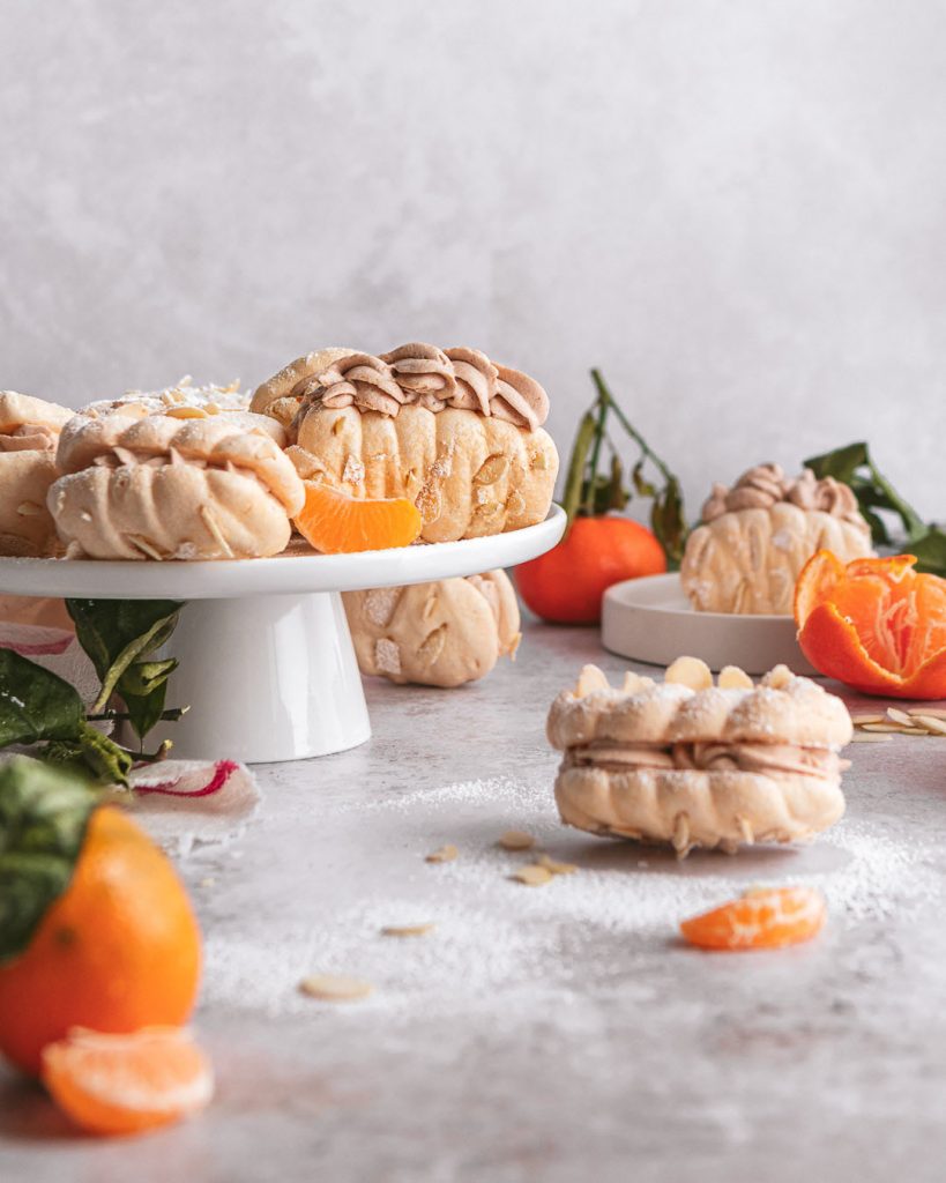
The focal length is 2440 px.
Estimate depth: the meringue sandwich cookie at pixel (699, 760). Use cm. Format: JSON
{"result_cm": 59.3}
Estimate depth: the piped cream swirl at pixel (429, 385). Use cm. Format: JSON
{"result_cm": 70.6}
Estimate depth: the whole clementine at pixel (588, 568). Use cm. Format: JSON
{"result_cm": 95.6}
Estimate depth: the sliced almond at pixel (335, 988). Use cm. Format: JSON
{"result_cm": 53.4}
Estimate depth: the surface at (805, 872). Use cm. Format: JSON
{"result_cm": 60.7}
